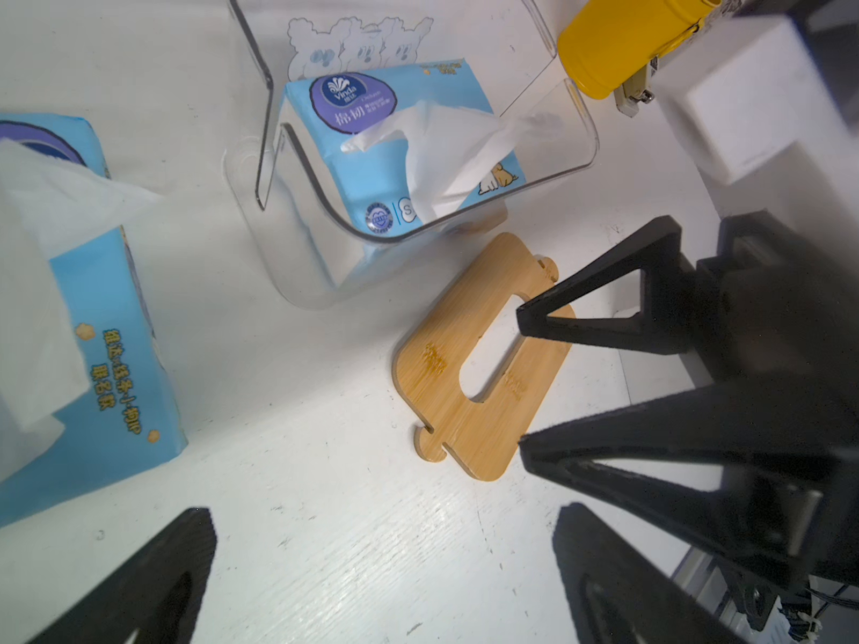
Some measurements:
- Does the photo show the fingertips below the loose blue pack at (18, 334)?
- yes
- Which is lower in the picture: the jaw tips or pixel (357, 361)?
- the jaw tips
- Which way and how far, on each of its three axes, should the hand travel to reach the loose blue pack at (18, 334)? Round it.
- left 0.08 metres; up 0.05 metres; forward 0.01 metres
